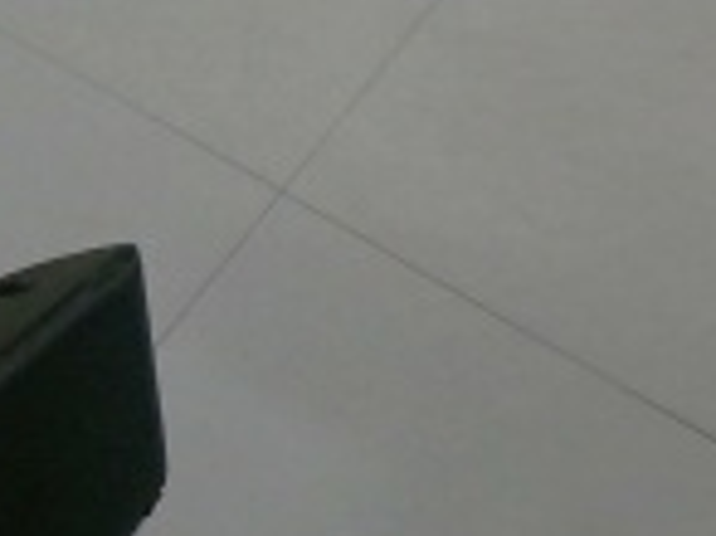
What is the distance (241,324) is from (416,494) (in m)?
0.045

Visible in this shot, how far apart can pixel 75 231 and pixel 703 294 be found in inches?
4.64

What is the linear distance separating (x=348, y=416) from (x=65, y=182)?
0.075 meters

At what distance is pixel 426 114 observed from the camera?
20.7 cm

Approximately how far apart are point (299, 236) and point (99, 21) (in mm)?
69

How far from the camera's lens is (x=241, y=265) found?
0.664 ft

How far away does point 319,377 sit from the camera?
190 mm

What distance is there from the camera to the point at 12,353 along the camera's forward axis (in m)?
0.077

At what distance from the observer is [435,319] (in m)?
0.190

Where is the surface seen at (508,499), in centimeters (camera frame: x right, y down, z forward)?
(2.5, 3.8, 17.4)

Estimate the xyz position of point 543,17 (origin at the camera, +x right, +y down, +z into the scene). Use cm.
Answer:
(3.8, -5.1, 21.1)

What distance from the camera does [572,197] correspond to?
19.3cm

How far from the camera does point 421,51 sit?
21.4cm

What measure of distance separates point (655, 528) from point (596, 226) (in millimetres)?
55

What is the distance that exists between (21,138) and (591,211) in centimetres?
11.4

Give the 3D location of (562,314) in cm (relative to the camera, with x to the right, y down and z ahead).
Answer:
(3.6, 0.8, 18.4)

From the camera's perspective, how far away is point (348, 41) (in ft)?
0.717

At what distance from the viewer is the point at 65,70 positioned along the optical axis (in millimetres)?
230
